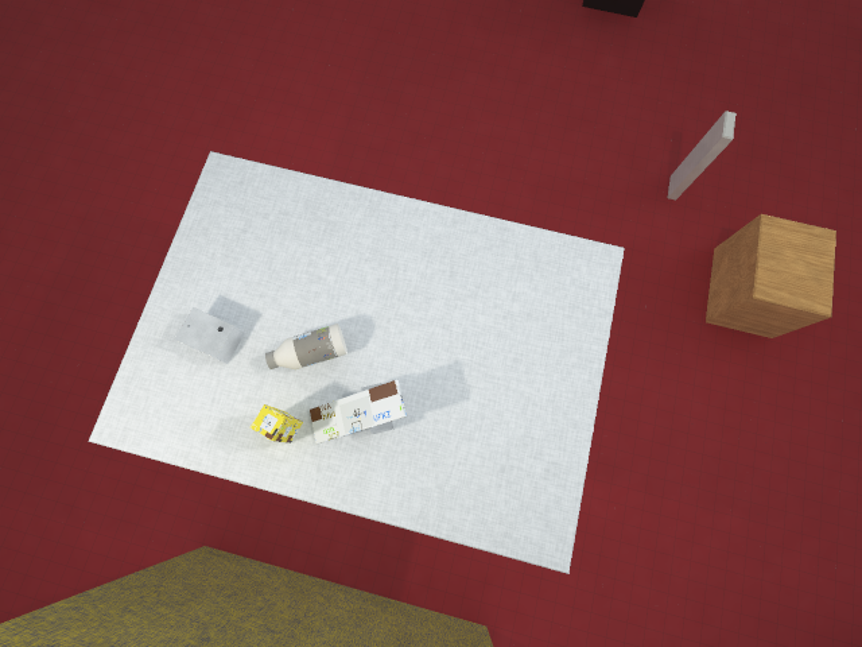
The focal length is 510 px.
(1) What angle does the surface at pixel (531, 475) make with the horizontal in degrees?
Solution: 0 deg.
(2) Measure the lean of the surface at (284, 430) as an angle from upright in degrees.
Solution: 1 deg.
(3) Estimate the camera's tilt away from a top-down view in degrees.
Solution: 15 deg.
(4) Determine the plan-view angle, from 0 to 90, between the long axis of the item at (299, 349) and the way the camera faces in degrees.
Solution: 72 deg.
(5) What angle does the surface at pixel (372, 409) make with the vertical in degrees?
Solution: 62 deg.
